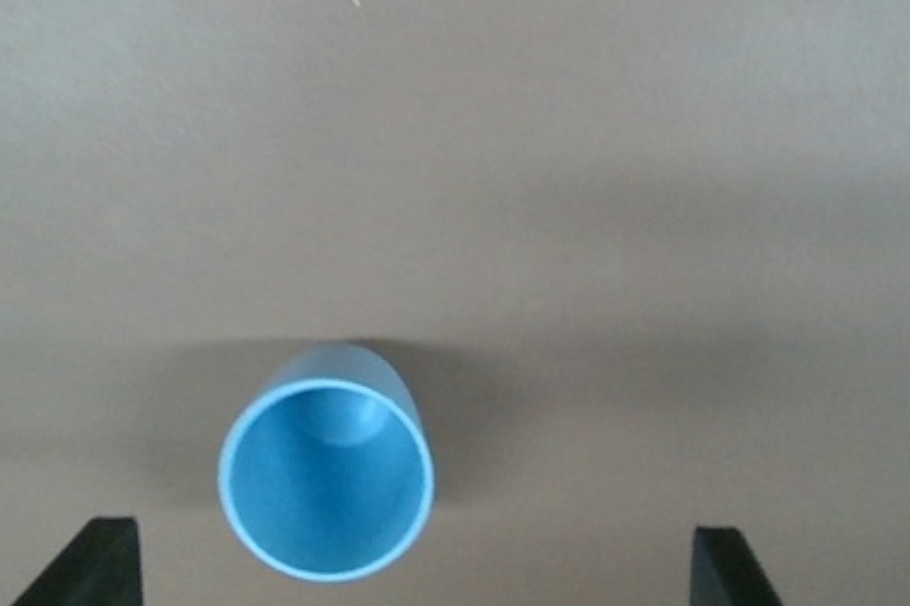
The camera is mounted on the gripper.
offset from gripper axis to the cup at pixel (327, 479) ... left by 5.9 centimeters; down by 7.9 centimeters
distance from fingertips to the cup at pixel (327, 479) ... 27.7 centimeters
